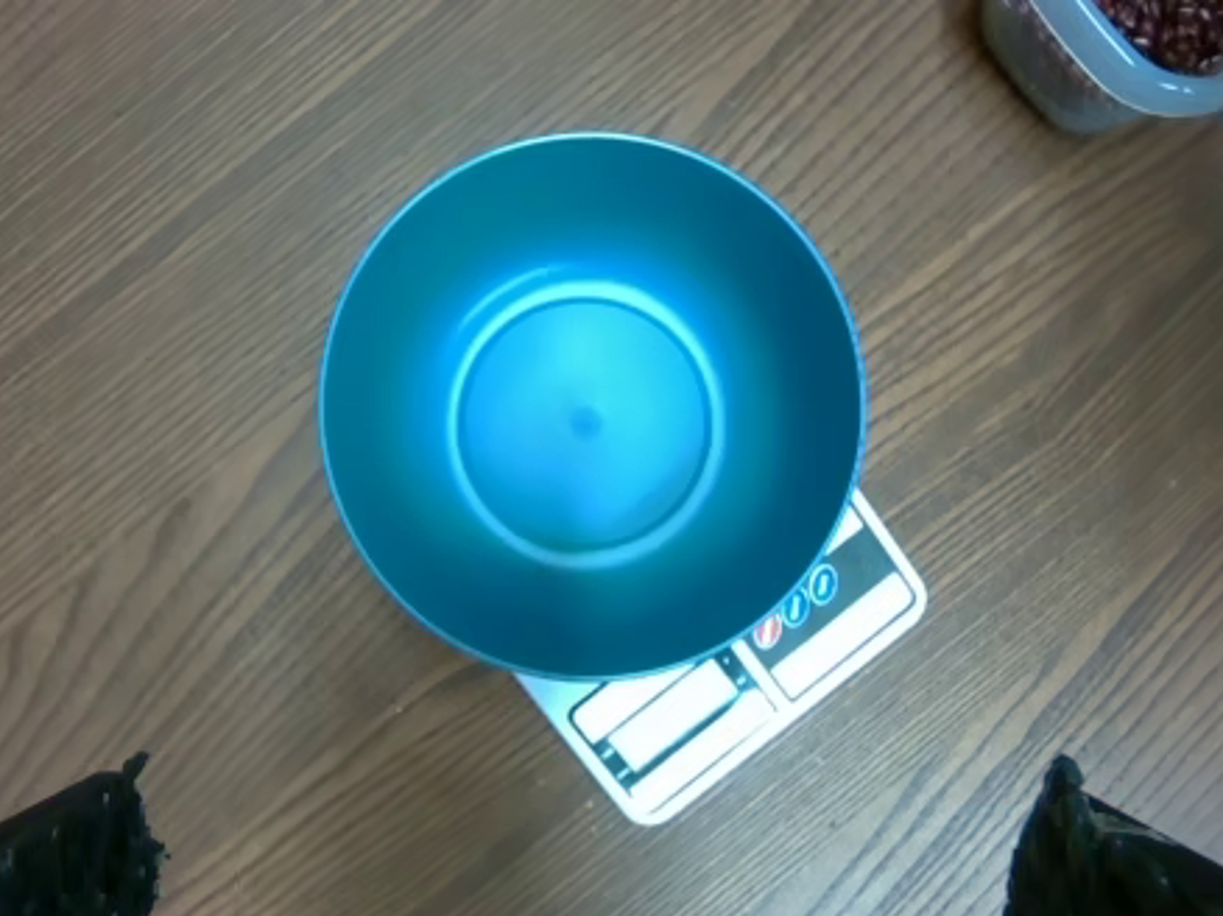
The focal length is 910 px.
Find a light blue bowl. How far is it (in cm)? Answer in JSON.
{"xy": [596, 375], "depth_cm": 34.1}
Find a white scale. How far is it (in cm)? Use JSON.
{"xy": [663, 730], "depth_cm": 36.1}
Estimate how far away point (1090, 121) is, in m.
0.366
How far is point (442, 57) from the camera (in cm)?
37.6
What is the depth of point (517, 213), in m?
0.301
